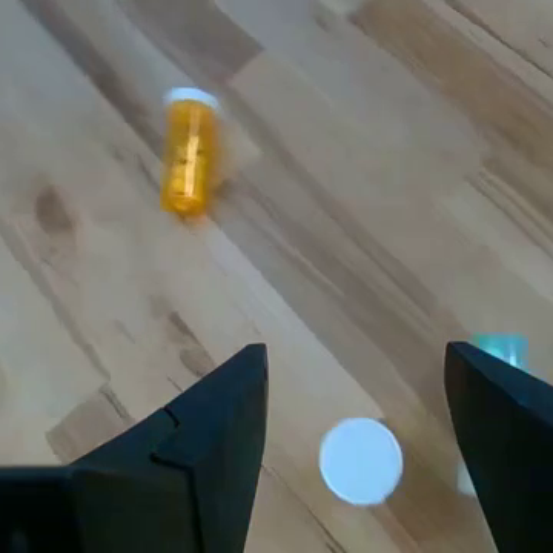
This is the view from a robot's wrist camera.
1. Is the fingertip distance to the orange bottle at [192, 152] shorter than 40 cm? (Y/N)
Y
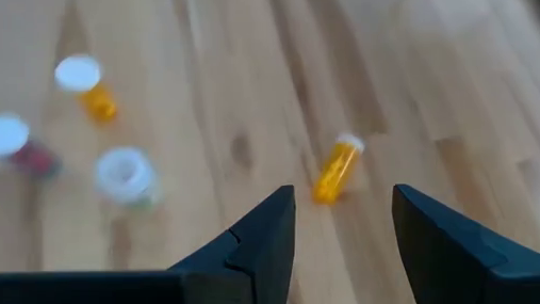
2. Is the fingertip distance to the white cap at [1, 131] shorter than 41 cm? (Y/N)
Y
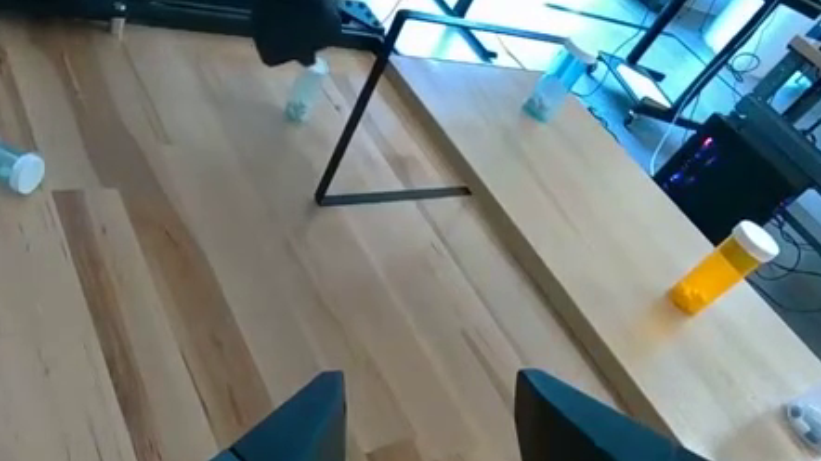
3. Is the fingertip distance to the orange bottle at [749, 250] shorter than 20 cm? (Y/N)
N
